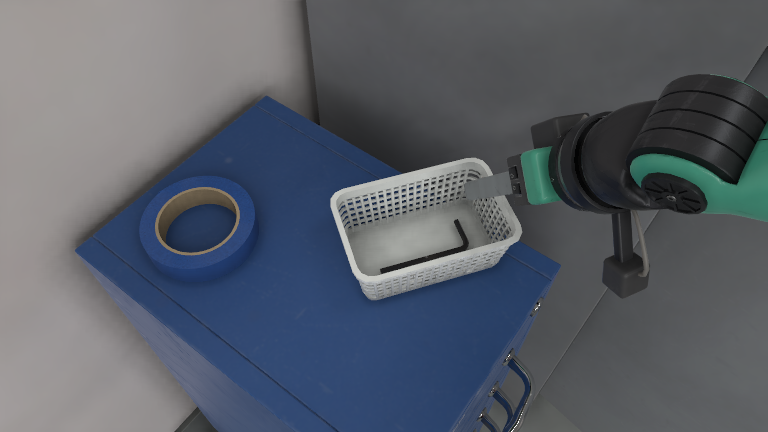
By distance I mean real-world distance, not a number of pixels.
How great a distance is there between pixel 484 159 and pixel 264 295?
0.30 metres

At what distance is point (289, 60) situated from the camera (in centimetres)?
75.3

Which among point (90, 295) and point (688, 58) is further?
point (90, 295)

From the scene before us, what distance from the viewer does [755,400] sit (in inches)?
26.27

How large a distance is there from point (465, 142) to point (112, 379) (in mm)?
554

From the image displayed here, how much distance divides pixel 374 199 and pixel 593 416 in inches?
24.65

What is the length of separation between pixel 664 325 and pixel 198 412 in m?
0.76

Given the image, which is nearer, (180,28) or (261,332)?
(261,332)

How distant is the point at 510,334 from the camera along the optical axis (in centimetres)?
54.5

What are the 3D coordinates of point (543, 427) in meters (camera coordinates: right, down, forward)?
(0.297, 0.394, 1.105)

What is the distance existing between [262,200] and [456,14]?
27.3 cm

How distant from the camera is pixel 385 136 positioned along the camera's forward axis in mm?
782

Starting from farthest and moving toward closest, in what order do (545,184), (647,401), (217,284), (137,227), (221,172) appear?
(647,401)
(221,172)
(137,227)
(217,284)
(545,184)

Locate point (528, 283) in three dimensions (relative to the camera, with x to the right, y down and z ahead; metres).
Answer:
(0.140, 0.065, 0.576)

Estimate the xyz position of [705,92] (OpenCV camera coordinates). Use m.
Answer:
(0.169, -0.065, 0.312)

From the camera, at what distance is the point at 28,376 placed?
2.145 ft

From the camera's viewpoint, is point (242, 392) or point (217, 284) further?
point (217, 284)

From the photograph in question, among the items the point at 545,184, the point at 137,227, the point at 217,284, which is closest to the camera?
the point at 545,184

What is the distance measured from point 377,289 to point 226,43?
32.2 cm

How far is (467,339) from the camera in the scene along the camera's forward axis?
1.779 feet

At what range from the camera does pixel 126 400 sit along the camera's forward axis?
840mm

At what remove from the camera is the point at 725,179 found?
0.30 metres

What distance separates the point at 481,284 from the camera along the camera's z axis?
22.65 inches
